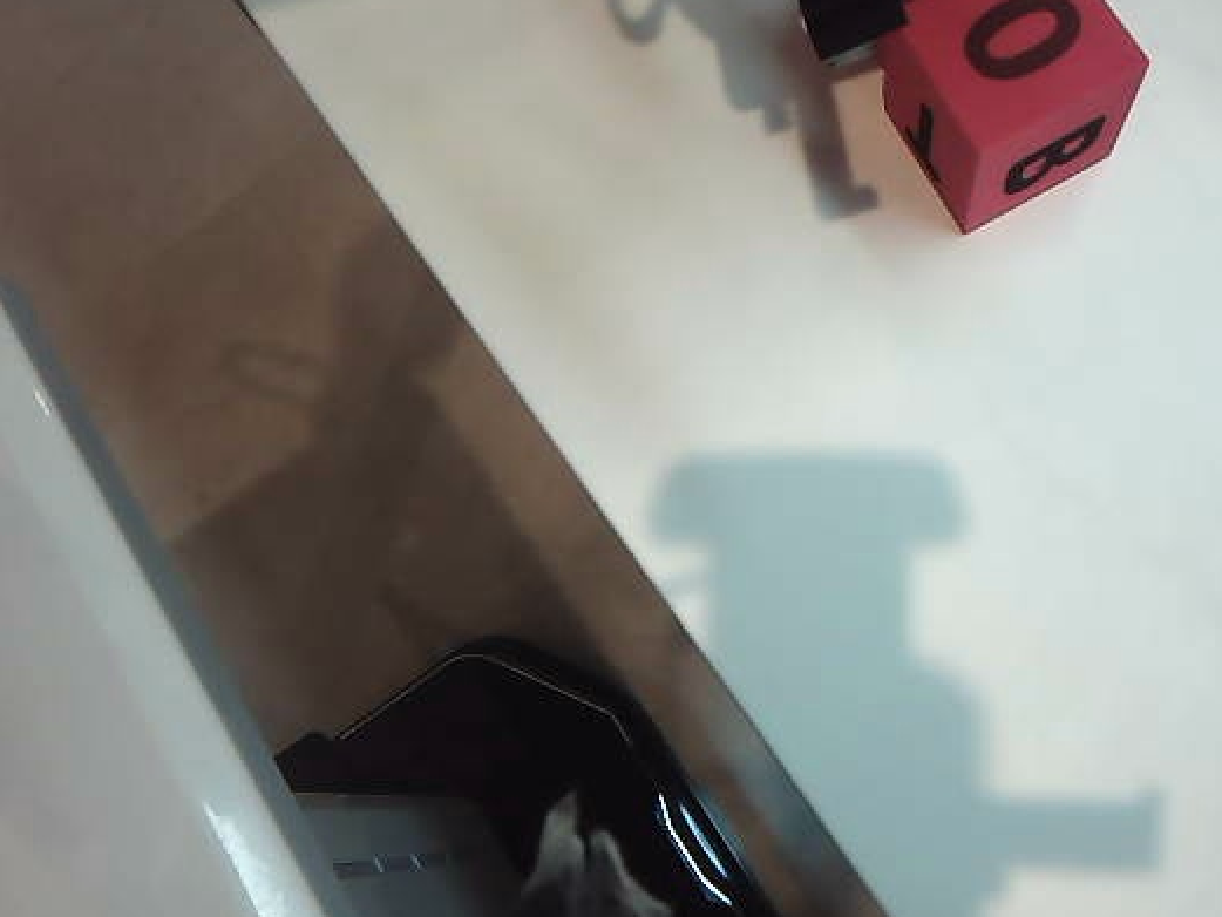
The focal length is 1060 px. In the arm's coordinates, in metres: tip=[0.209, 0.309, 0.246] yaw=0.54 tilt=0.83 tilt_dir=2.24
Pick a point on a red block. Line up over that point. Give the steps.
Red block: at (1012, 66)
Where the gripper would land: (772, 793)
Gap right in the image ≈ 0.069 m
Gap up in the image ≈ 0.189 m
Image right, in the arm's axes = (cos(yaw), sin(yaw)) = (cos(0.54), sin(0.54)) = (0.858, 0.514)
Image up, in the arm's axes = (-sin(yaw), cos(yaw)) = (-0.514, 0.858)
Move = gap right · image right + gap up · image up = 0.069 · (0.858, 0.514) + 0.189 · (-0.514, 0.858) = (-0.038, 0.198) m
Goal = tip + move = (0.209, 0.309) + (-0.038, 0.198) = (0.171, 0.507) m
Length of the move = √((-0.038)² + 0.198²) = 0.202 m
Lined up already (within 0.02 m)? 0.202 ≥ 0.02, so no
